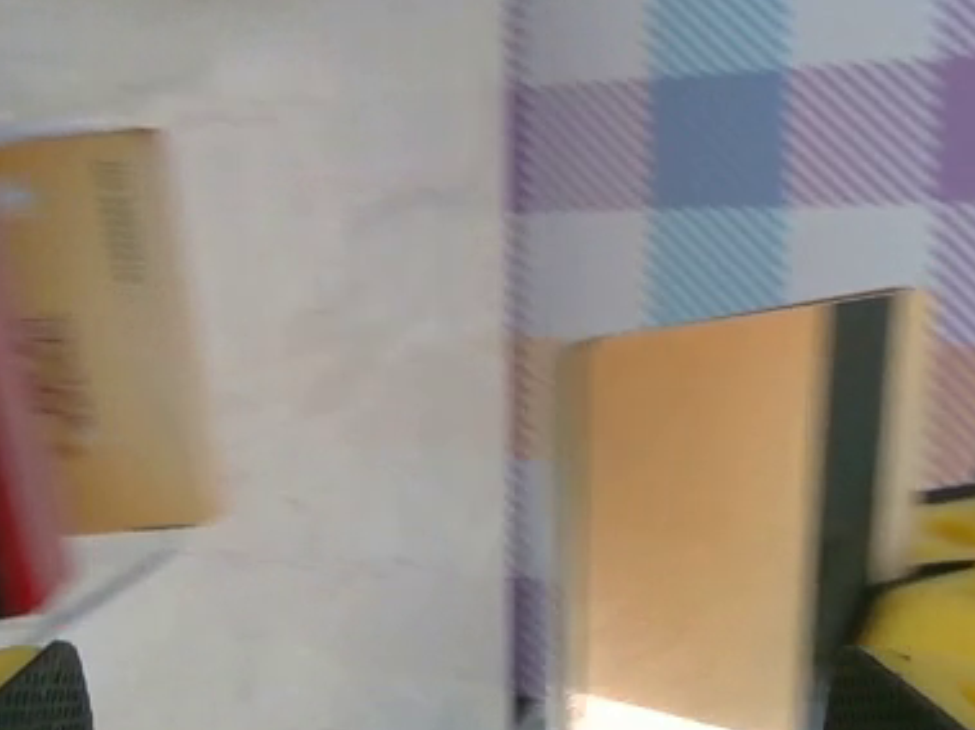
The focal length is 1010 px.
Is the gripper more to the left than the tan upright plastic card is? (yes/no)
No.
Quick one: depth of the tan upright plastic card, in centimetres?
20.8 cm.
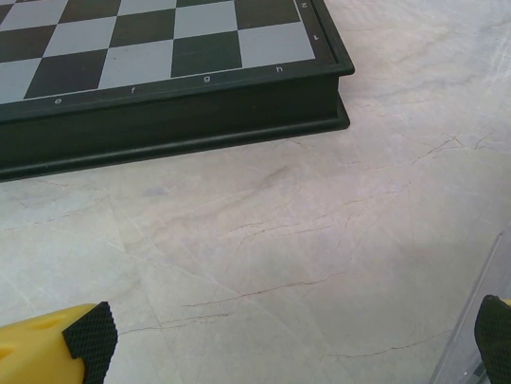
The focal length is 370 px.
Is the gripper more to the left than the black-and-white chessboard at (153, 38) is? (yes/no)
No.
Quick one: depth of the black-and-white chessboard at (153, 38), in centimetres?
23.1 cm.
